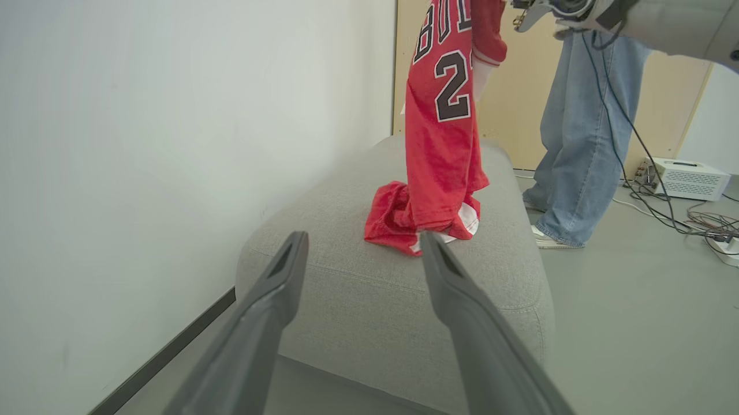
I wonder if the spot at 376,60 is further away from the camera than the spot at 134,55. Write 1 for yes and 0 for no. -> 1
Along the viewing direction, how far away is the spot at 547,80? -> Looks like 174.3 cm.
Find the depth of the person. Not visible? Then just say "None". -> About 91.8 cm.
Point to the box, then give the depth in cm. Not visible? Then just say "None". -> 683,176, 152.2 cm
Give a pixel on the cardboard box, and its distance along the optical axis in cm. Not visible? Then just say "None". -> None
